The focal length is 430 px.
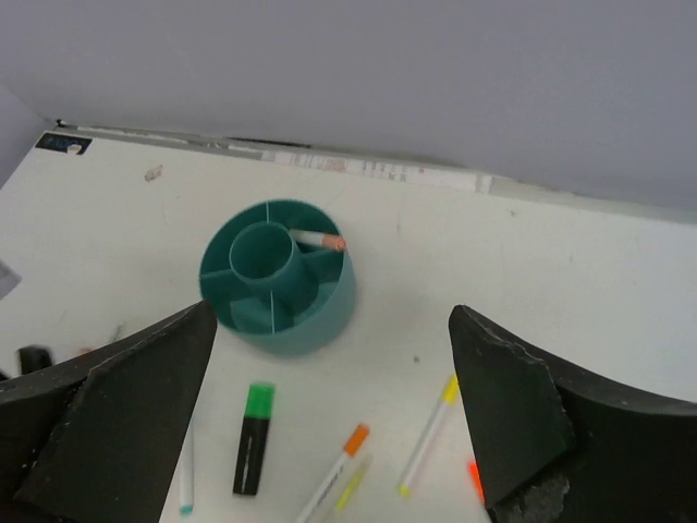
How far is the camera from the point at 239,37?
1.581 feet

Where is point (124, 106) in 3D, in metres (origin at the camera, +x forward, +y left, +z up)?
(0.668, 0.355, 0.256)

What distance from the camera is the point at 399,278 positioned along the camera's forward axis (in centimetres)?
48.6

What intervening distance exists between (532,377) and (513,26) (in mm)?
385

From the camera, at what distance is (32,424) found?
65 millimetres

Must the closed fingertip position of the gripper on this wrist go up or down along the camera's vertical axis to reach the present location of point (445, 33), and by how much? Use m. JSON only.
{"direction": "up", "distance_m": 0.238}

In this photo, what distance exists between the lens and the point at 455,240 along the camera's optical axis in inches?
19.45

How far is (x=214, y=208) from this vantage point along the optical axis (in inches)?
22.95

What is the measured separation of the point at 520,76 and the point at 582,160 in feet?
0.448

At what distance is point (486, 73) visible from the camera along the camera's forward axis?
424 millimetres

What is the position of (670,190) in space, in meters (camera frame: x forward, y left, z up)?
(0.473, -0.360, 0.087)

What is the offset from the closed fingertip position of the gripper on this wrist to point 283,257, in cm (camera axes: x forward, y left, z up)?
(28.5, 6.0, 2.7)

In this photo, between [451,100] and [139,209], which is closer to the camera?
[451,100]

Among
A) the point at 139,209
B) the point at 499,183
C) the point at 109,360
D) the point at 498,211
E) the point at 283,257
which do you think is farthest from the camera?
the point at 139,209

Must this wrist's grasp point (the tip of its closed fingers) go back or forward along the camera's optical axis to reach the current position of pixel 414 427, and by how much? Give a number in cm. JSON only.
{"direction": "forward", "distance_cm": 26.3}

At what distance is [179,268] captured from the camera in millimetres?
548

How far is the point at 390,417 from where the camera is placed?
420 mm

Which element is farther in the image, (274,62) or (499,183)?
(499,183)

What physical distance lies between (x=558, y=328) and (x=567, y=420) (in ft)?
1.313

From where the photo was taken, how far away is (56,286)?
57.3 centimetres

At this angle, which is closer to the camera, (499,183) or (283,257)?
(283,257)

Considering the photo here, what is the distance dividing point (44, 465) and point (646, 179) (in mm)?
571

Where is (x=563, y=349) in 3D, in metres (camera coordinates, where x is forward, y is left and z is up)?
(0.419, -0.213, -0.081)

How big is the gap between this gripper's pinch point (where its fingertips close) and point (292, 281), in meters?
0.258

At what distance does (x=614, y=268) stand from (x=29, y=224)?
2.584 ft

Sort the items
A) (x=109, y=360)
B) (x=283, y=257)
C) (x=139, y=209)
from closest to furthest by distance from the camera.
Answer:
(x=109, y=360), (x=283, y=257), (x=139, y=209)

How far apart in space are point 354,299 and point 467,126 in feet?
0.791
